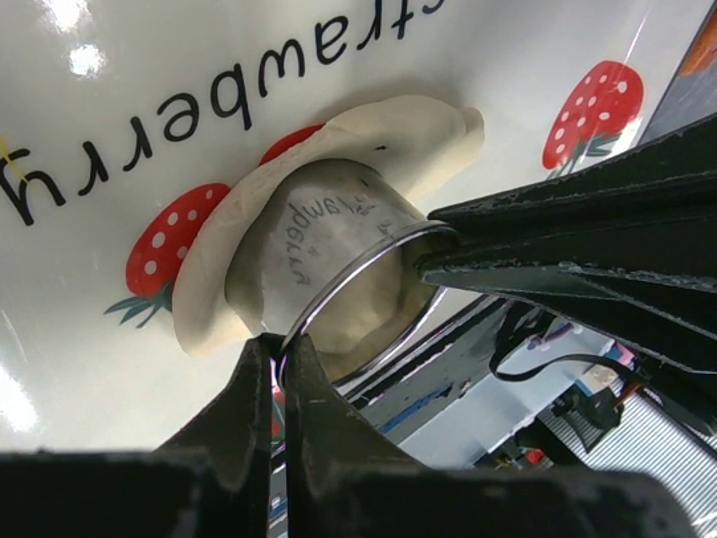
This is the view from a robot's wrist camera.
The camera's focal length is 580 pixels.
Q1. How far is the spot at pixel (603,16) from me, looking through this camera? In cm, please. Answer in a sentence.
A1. From where the picture was taken, the spot at pixel (603,16) is about 19.9 centimeters away.

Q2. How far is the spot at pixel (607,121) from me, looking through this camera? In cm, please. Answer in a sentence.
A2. From where the picture was taken, the spot at pixel (607,121) is about 26.2 centimeters away.

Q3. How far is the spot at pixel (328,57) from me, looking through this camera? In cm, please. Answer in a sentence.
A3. From where the picture was taken, the spot at pixel (328,57) is about 12.8 centimeters away.

